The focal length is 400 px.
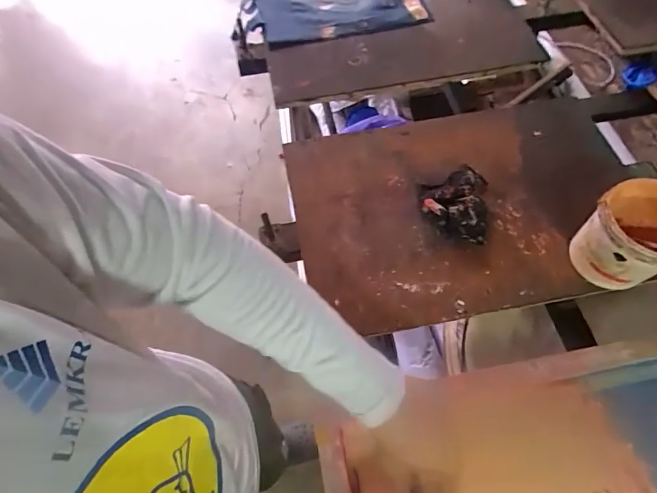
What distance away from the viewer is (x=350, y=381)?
15.43 inches

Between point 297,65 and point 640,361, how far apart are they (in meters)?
0.811

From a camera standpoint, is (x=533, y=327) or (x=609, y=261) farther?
(x=533, y=327)

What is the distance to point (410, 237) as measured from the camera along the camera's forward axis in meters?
0.677

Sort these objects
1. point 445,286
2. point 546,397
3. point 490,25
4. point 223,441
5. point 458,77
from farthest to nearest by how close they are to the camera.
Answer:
point 490,25
point 458,77
point 445,286
point 546,397
point 223,441

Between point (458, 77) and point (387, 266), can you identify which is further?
point (458, 77)

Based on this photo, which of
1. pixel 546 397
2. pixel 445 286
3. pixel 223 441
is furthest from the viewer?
pixel 445 286

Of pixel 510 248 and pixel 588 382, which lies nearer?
pixel 588 382

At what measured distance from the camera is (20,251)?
0.703ft

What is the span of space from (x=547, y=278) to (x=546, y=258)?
0.038m

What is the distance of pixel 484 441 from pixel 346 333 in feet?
0.892

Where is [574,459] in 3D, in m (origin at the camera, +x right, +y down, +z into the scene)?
(0.313, 0.270, 0.518)

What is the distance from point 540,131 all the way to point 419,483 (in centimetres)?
67.7

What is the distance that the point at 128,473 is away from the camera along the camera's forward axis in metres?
0.257

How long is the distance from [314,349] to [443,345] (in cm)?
87.4

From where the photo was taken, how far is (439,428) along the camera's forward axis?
0.518m

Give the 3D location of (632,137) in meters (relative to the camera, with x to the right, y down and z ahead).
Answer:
(1.630, -0.584, 2.177)

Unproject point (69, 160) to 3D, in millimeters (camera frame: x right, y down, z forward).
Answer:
(-172, -57, 268)

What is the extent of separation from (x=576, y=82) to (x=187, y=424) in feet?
7.998

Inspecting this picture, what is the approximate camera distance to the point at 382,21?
99.4 cm

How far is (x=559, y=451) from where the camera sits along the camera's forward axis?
0.521m

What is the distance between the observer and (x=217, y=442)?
368 mm

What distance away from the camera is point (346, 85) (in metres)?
0.824
